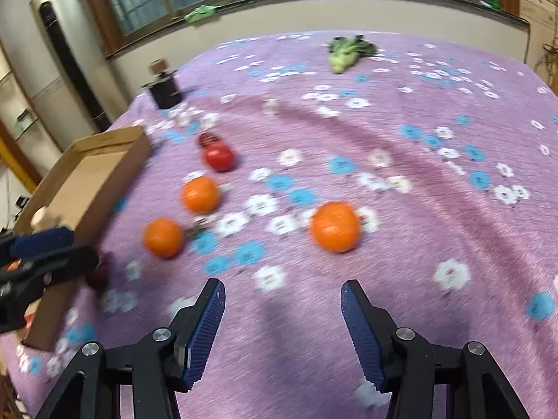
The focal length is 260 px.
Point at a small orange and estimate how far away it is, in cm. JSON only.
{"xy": [336, 225], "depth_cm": 15.7}
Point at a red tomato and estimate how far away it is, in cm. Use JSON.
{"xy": [220, 157], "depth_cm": 23.4}
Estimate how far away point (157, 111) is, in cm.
39.2
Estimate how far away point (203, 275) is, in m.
0.181
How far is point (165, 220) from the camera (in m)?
0.192
